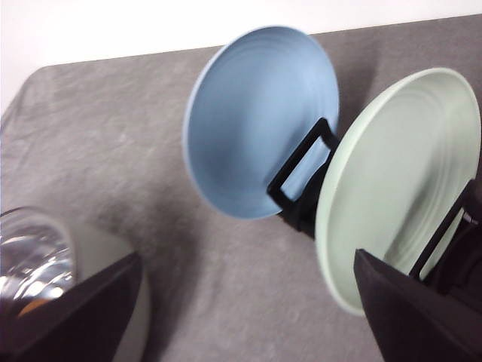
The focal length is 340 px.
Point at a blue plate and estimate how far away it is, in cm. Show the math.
Location: (263, 90)
Edge pixels: (203, 196), (310, 38)
Apparent size = √((310 − 203)² + (196 − 38)²) = 191 px
Real size ≈ 19.2 cm
Depth = focal length × real size ÷ apparent size = 340 × 19.2 ÷ 191 = 34.2 cm
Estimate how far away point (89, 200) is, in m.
0.573
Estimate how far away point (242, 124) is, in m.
0.362
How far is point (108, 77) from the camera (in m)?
0.721
